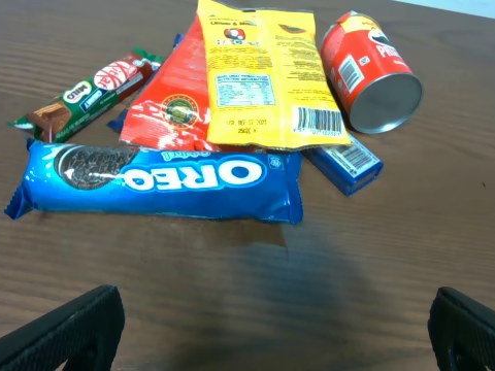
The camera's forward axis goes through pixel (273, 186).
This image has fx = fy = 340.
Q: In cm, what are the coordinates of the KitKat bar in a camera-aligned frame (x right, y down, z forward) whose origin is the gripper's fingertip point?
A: (-15.0, -10.9, 17.9)
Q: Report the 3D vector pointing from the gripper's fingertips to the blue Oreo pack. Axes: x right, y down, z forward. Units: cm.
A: (-6.8, -3.9, 11.6)
